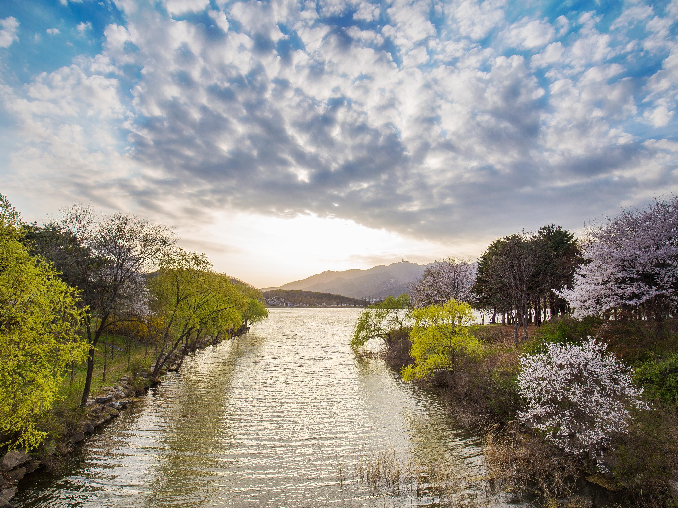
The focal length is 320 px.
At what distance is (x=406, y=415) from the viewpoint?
2047 centimetres

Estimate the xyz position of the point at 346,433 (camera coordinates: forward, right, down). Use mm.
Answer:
(17666, 466, 10074)

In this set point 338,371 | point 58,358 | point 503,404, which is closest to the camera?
point 58,358

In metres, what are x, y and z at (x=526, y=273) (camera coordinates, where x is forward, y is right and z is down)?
(30.82, 18.68, 1.97)

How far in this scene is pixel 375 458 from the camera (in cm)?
1442

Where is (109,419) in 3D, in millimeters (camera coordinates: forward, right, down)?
(19383, -13639, 9945)

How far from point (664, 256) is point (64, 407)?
3507 cm

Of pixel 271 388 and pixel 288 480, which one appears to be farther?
pixel 271 388

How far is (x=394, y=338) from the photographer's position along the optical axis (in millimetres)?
43374

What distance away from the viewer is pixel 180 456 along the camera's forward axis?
14922mm

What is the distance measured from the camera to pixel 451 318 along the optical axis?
26.3 meters

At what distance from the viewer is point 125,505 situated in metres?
11.5

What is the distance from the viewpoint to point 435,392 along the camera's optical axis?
83.6ft

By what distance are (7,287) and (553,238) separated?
4532 cm

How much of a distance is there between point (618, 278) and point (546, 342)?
6.48 meters

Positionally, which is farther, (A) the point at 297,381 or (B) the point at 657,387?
(A) the point at 297,381

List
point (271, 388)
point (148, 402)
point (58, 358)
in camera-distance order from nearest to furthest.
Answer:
point (58, 358)
point (148, 402)
point (271, 388)

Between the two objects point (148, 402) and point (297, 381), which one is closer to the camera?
point (148, 402)

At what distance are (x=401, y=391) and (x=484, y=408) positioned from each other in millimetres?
8076

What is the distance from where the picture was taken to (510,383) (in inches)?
717

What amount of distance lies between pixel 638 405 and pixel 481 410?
892 cm

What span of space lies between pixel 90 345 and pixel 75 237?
10.9 m

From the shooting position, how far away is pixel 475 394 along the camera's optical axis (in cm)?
2079
